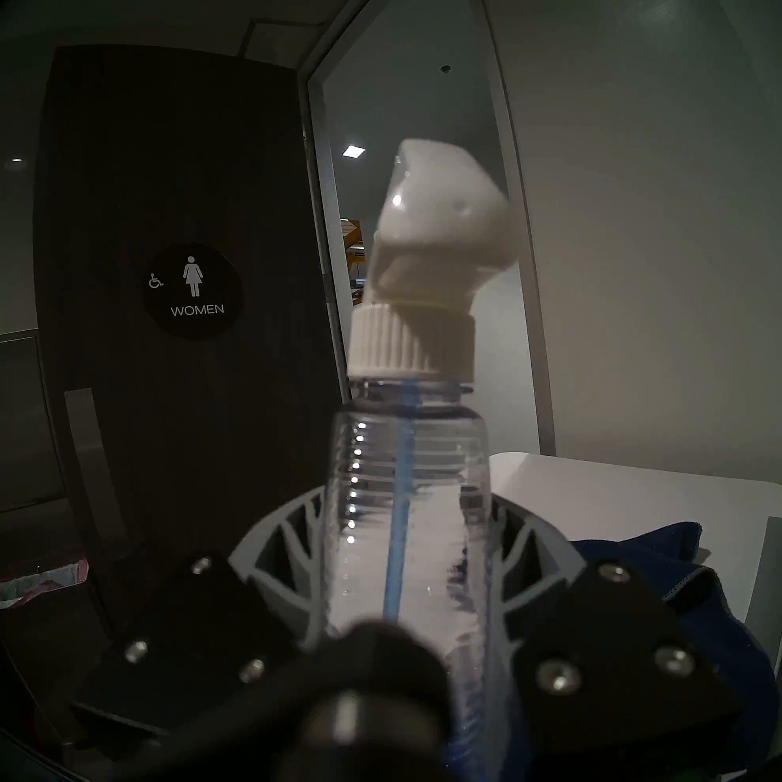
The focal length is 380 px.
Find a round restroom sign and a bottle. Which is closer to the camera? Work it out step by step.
Round restroom sign: pixel (191, 289), depth ≈ 111.1 cm
Bottle: pixel (412, 541), depth ≈ 8.9 cm
Compare the depths: 8.9 < 111.1
Closer: bottle
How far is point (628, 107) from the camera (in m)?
0.515
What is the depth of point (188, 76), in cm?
105.8
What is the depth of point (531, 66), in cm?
62.3
